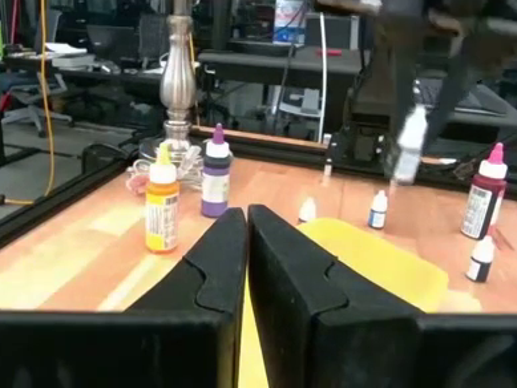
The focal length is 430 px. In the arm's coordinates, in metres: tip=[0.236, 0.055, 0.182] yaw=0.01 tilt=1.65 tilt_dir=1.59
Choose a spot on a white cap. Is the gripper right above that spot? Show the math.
White cap: pixel (485, 247)
Where the gripper would land: below the image
Gap right in the image ~ 0.285 m
Gap up in the image ~ 0.294 m
Image right, in the arm's axes = (cos(yaw), sin(yaw)) = (cos(0.01), sin(0.01)) = (1.000, 0.010)
Image up, in the arm's axes = (-sin(yaw), cos(yaw)) = (-0.010, 1.000)
Move = gap right * image right + gap up * image up = 0.285 * (1.000, 0.010) + 0.294 * (-0.010, 1.000) = (0.282, 0.297) m
New position = tip + move = (0.236, 0.055) + (0.282, 0.297) = (0.518, 0.352) m
Distance to move = sqrt(0.282**2 + 0.297**2) = 0.410 m
Lined up (within 0.02 m)? 0.410 >= 0.02, so no
